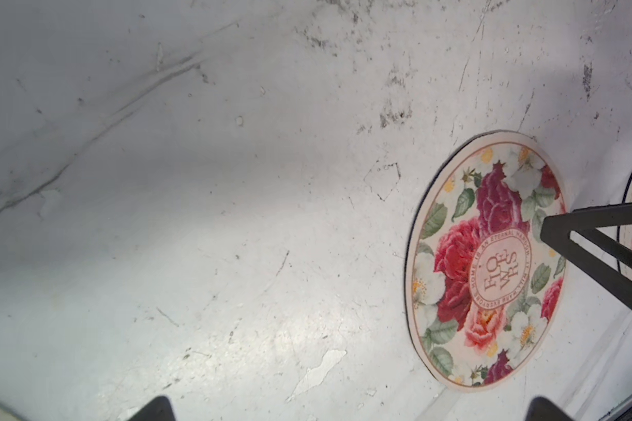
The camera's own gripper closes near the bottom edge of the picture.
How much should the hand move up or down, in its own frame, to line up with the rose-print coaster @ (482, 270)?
down: 5.5cm

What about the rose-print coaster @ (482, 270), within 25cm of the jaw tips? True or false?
true

